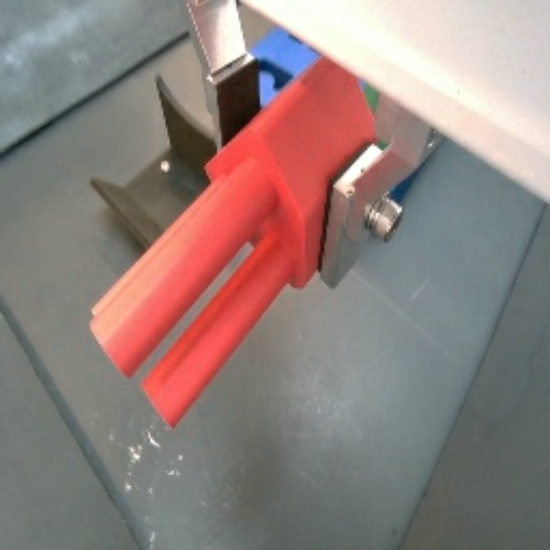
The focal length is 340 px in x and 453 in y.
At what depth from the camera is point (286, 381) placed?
28.8 centimetres

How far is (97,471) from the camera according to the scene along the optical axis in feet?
0.85

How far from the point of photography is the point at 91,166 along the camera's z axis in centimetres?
40.7

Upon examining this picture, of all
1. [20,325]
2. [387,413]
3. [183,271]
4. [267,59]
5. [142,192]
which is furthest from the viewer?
[267,59]

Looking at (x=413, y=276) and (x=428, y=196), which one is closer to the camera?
(x=413, y=276)

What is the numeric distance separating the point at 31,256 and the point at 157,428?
8.18 inches

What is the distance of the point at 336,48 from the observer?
0.259 ft

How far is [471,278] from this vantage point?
33.0cm

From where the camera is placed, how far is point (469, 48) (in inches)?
2.27

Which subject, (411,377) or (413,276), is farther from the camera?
(413,276)

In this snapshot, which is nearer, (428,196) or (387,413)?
(387,413)

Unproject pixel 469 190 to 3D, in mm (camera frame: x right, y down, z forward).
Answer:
(230, -73, 381)

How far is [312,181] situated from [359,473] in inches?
8.06

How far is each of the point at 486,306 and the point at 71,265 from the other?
0.41 meters

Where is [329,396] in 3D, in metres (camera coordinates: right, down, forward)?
(0.051, 0.076, 0.281)

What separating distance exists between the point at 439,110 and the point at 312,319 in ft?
0.83

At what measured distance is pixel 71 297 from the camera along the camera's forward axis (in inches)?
12.88

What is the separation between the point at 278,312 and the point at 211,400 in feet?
0.28

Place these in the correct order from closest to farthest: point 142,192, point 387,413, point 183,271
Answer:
point 183,271, point 387,413, point 142,192

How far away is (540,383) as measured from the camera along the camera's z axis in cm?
23.9

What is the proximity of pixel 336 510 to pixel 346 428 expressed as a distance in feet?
0.15

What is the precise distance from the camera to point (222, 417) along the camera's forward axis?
275 millimetres

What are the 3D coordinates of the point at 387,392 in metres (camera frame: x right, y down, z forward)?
(0.100, 0.074, 0.282)
